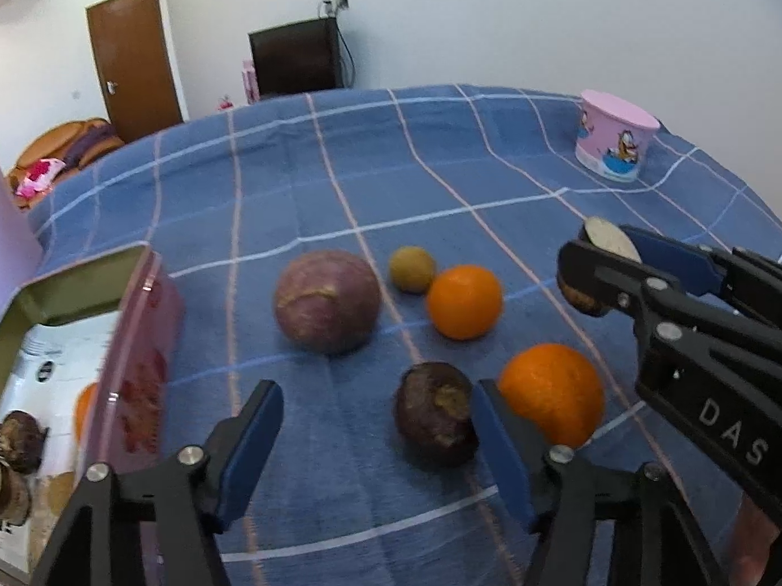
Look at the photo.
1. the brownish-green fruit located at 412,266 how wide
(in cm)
roughly 2.5 cm
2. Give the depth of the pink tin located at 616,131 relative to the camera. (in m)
roughly 0.267 m
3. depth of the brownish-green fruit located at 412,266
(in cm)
roughly 18.2 cm
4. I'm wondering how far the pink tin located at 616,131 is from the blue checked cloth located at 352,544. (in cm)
roughly 40.6 cm
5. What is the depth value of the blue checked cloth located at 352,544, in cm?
roughly 10.1 cm
